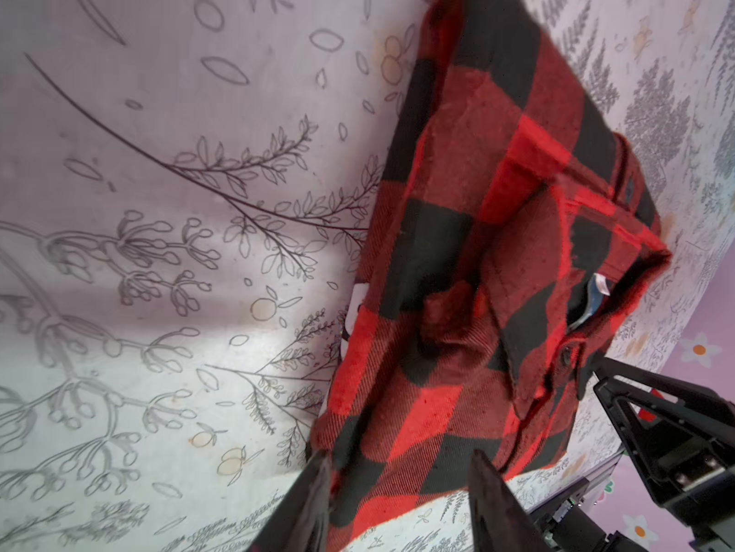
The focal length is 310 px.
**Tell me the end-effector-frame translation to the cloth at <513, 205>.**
Right 4.5 cm, up 6.0 cm, forward 5.9 cm.

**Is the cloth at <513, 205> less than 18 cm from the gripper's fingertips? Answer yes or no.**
Yes.

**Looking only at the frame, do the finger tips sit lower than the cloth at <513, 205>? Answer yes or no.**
Yes.

